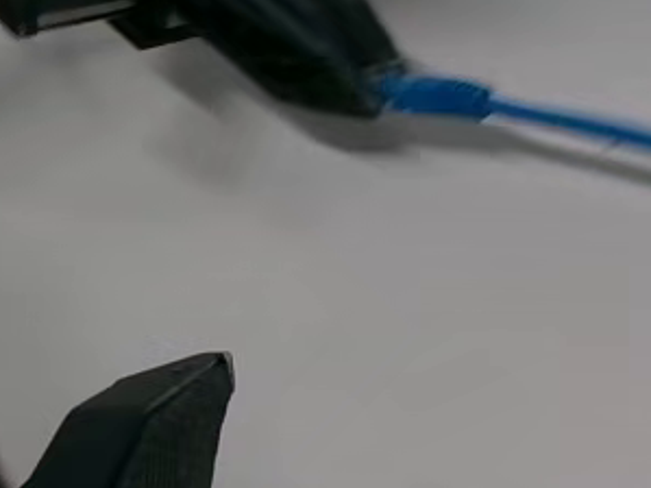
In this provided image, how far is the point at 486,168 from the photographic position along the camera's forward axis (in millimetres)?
224

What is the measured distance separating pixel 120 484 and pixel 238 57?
18.8 cm

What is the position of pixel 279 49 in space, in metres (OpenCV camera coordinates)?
(-0.012, -0.052, 0.235)

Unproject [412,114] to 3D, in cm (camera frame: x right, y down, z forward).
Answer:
(2.5, -3.7, 24.5)

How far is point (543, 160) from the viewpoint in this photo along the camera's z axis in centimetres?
21.8

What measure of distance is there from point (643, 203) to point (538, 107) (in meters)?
0.041

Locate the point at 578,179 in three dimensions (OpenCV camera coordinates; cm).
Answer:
(6.3, -1.6, 21.0)

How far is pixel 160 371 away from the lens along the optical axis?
3.89 inches

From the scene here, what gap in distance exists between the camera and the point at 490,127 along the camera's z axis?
0.231m

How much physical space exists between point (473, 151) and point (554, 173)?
24mm

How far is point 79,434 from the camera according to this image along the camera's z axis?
7.7 cm

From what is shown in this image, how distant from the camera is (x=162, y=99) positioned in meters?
0.294

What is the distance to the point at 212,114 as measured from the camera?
279 mm

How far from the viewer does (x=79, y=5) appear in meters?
0.240

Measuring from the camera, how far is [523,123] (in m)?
0.228
